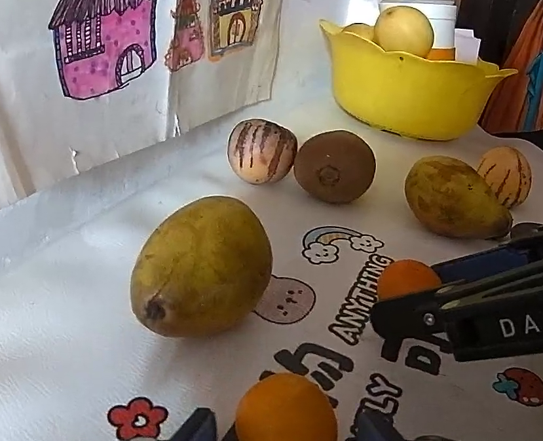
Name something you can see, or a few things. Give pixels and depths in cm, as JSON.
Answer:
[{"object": "large pear", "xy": [200, 277], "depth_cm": 17.9}, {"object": "kiwi", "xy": [335, 167], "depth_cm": 31.8}]

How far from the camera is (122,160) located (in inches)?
11.58

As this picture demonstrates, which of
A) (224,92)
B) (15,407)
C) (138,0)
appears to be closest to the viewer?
(15,407)

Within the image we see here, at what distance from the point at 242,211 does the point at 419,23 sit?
31.4cm

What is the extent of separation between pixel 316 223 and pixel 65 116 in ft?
0.550

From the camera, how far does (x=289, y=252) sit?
0.279 m

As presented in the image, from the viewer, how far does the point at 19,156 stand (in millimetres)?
204

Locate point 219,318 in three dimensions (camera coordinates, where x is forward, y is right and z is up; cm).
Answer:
(18.6, -2.1, -3.8)

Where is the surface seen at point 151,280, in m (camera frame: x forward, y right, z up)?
(0.179, -0.045, -0.022)

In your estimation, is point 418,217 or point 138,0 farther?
point 418,217

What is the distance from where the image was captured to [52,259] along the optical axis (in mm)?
240

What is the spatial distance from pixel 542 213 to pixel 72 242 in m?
0.388

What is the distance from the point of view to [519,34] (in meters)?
0.849

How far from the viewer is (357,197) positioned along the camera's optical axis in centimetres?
34.1

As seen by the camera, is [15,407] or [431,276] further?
[431,276]

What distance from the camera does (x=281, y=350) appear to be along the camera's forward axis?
206 millimetres

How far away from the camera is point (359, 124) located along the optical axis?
51.8 centimetres

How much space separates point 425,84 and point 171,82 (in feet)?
0.837
